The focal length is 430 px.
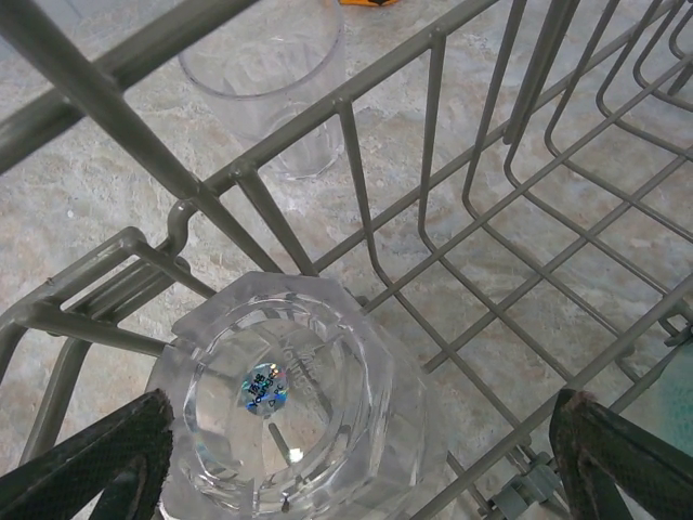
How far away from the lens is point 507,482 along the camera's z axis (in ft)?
0.609

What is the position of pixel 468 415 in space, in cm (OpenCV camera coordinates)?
(6.1, 8.0, 21.8)

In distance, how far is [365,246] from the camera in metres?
0.258

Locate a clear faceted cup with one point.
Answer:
[287,400]

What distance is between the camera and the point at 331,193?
27.3 cm

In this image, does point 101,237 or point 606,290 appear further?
point 101,237

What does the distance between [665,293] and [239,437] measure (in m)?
0.232

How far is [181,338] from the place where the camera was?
11.8cm

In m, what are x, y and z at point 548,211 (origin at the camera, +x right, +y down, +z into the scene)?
(0.117, -0.029, 0.249)

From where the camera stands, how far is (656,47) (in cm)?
28.6

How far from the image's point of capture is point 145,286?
114 mm

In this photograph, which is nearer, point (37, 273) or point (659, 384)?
point (659, 384)

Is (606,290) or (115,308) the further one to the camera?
(606,290)

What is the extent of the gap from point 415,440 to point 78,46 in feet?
1.328

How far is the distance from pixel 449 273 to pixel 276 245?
107mm

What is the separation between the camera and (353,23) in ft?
1.061

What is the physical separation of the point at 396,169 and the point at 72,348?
209 millimetres

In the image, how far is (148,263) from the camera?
107mm
